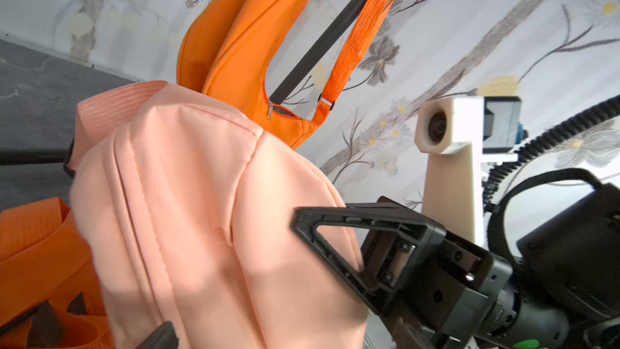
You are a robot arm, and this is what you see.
Suppose you stand behind the camera facing the same way. Which shoulder, left or right, is the bag seen at (27, 320) farther from?
Right.
Is a right pan the correct fix for the fabric seen at (190, 188) being off-centre?
No.
